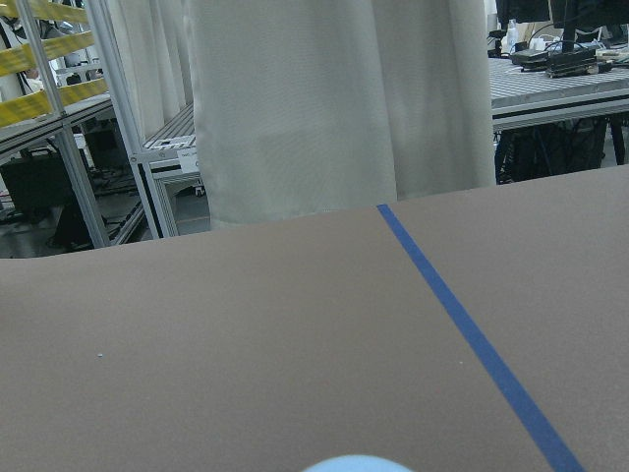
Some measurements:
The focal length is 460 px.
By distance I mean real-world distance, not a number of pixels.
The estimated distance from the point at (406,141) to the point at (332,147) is 160 millimeters.
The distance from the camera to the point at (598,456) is 170 millimeters.
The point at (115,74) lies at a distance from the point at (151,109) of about 287 millimeters.
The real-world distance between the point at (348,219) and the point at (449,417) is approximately 238 millimeters.
